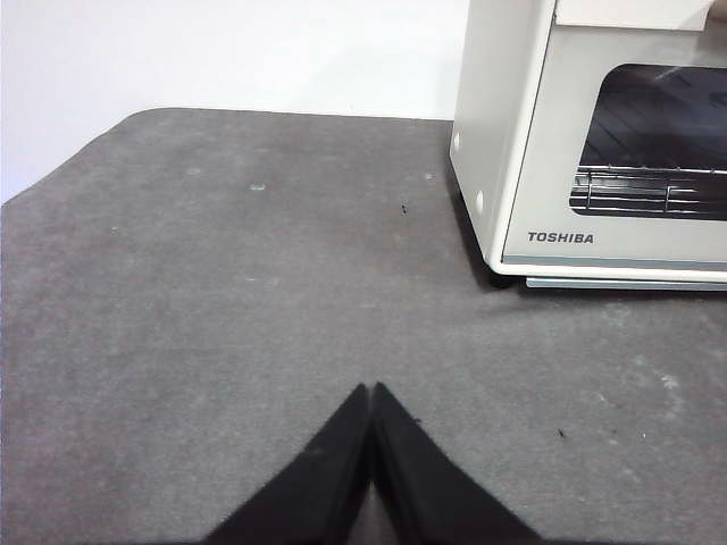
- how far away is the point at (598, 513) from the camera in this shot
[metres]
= 0.234
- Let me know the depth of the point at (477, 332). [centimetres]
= 33.7
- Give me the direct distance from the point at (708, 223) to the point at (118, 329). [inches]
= 14.9
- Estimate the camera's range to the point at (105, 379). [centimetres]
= 29.1
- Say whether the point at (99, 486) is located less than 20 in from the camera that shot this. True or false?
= True.
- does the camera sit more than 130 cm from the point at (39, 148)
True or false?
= False.
